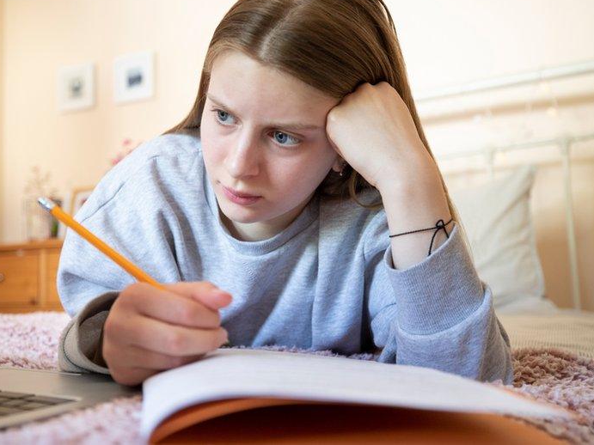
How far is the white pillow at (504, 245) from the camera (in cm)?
177.4
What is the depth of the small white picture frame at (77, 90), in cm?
313.5
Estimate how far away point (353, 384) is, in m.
0.431
